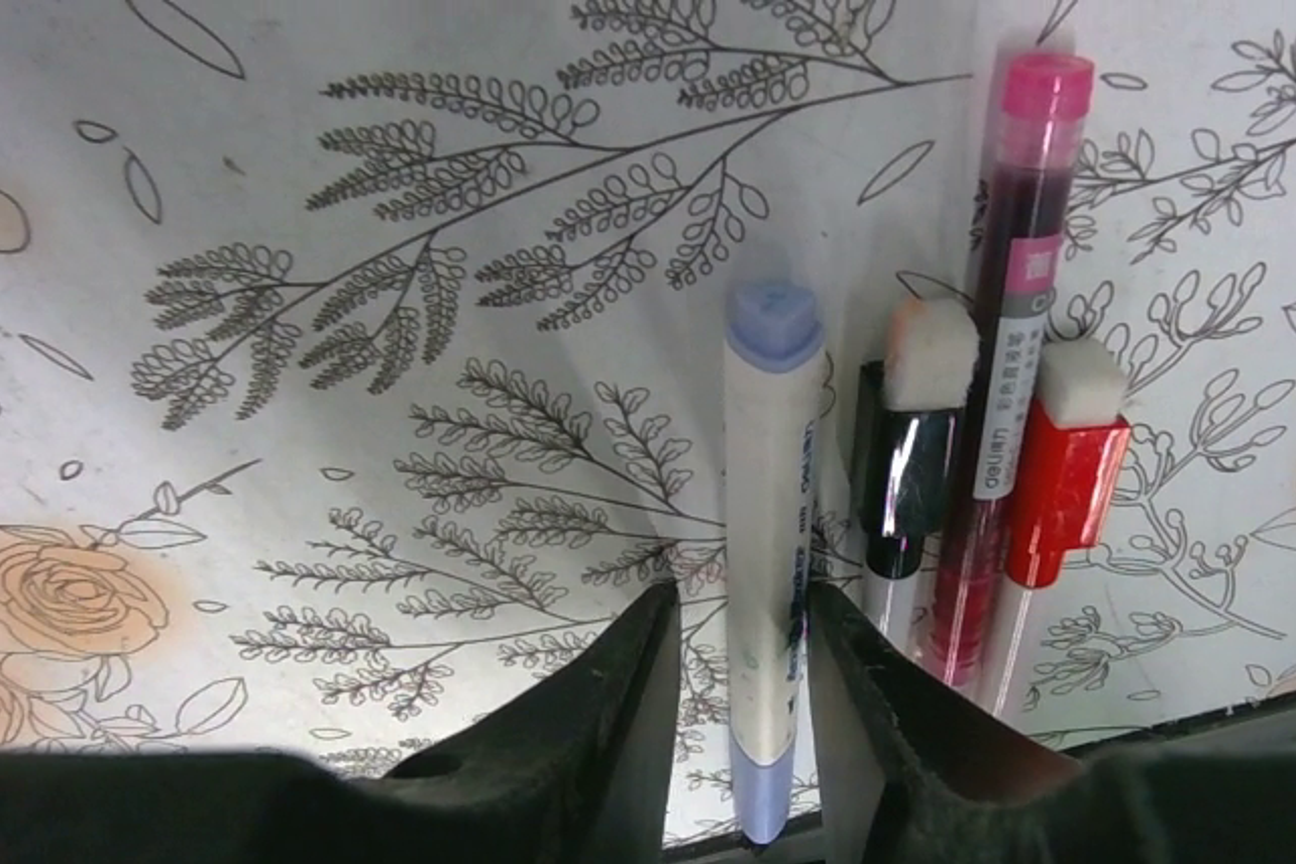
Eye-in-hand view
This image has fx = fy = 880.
[request] What width must the gripper clear to close on the white pen seen at x=772, y=368 (millimeters)? A rough figure will do.
[reply] 12
[request] How far from the pink pen seen at x=1050, y=79 is the white pen seen at x=772, y=368 (millimeters)? A rough figure will do.
[reply] 45
[request] What's the z-distance of the pink pen seen at x=1050, y=79 from the camera (millimeters)? A rough figure will do.
[reply] 94
